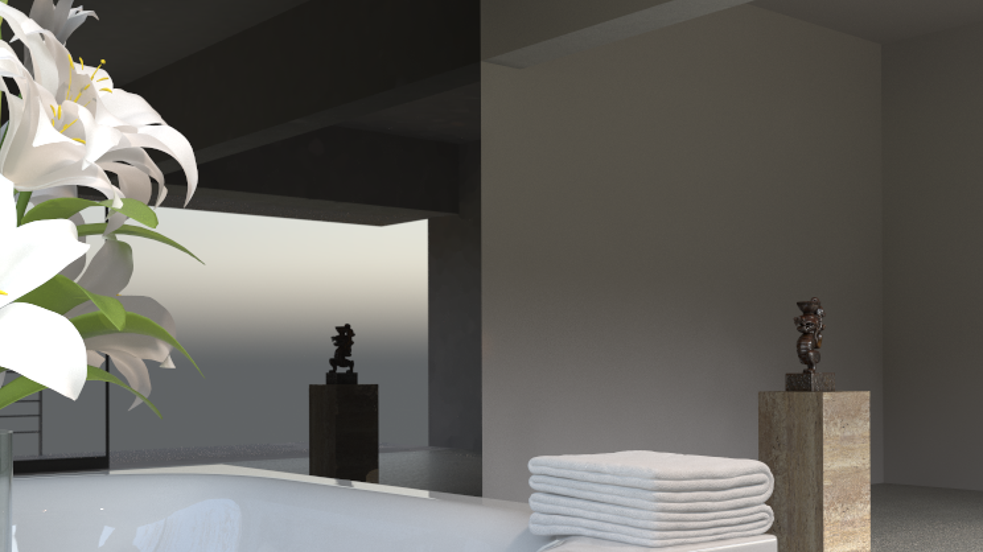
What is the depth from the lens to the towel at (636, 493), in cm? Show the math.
Edge pixels: (529, 498), (769, 498)
Actual span across the line of sight ≈ 42.8 cm
Apparent span = 769 − 529 = 240 px
Focal length ≈ 1170 px
Distance from the camera = focal length × actual span / apparent span = 1170 × 42.8 / 240 = 208.7 cm
